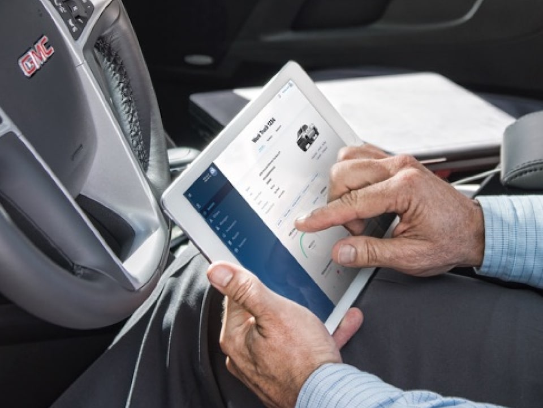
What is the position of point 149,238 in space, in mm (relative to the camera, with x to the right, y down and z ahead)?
(-117, 33, 716)

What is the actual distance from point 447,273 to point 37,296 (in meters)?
0.48

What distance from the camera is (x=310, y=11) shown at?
1.64 meters

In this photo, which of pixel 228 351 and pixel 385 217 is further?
pixel 385 217

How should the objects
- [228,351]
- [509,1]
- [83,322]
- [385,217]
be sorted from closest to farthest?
[83,322] → [228,351] → [385,217] → [509,1]

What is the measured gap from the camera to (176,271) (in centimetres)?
82

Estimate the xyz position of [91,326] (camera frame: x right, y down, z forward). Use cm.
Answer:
(-15, 10, 61)

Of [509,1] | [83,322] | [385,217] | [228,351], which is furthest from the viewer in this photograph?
[509,1]

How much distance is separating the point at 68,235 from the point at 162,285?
221mm

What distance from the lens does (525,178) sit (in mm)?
941

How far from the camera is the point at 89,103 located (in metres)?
0.70

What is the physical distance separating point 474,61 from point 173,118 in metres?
0.69

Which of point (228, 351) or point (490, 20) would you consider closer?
point (228, 351)

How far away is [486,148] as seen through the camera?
1160mm

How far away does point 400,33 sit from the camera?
5.38ft

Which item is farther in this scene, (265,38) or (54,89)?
(265,38)

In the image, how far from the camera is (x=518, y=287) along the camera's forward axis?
0.88m

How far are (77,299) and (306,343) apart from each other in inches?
9.1

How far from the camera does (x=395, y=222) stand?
86cm

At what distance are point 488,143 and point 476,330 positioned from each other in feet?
1.53

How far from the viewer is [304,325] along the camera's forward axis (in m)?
0.71

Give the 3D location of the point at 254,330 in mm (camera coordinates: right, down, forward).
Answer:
(-16, 120, 712)

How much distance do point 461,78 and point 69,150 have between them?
1203 mm
